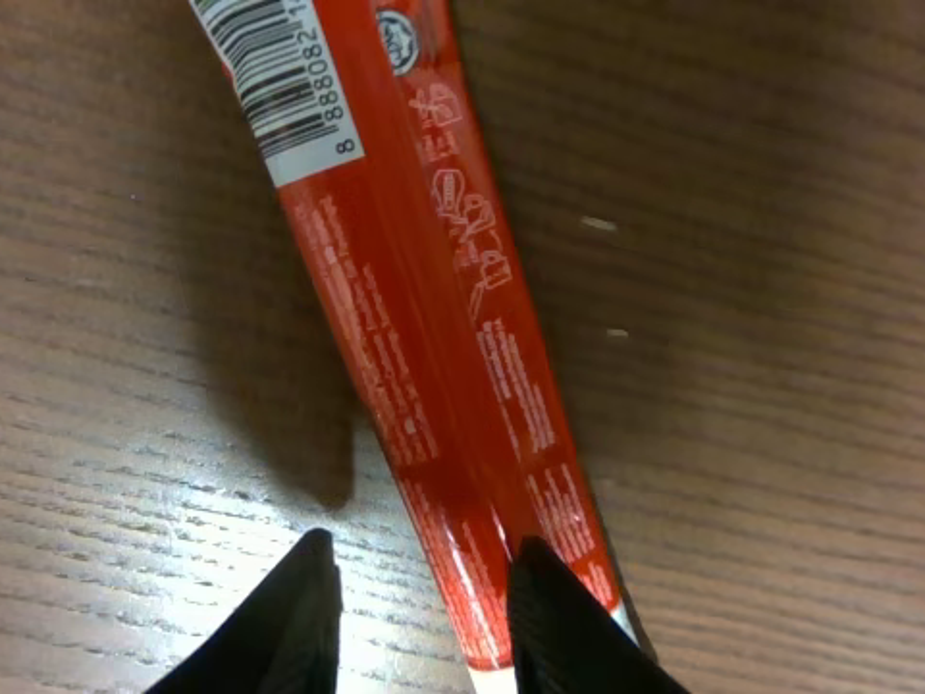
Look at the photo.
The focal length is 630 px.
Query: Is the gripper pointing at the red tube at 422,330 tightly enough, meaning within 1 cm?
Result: No.
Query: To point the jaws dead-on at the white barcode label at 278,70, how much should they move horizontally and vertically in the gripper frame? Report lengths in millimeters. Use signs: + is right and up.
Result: [-18, 69]
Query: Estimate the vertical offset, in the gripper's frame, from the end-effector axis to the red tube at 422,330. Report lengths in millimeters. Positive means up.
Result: 36
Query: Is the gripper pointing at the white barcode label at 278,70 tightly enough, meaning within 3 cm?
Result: No.
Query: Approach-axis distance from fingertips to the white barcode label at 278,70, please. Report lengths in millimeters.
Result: 15
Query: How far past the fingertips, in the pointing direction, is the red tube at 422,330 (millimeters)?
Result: 9
